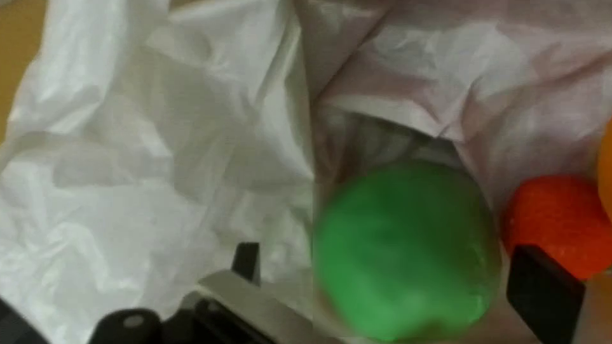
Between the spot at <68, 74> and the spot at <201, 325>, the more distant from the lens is the spot at <68, 74>.
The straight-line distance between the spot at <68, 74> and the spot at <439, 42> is 0.13m.
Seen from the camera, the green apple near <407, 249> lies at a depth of 0.16m.
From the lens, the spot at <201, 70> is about 0.16m away.
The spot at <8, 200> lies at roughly 0.17m from the camera.
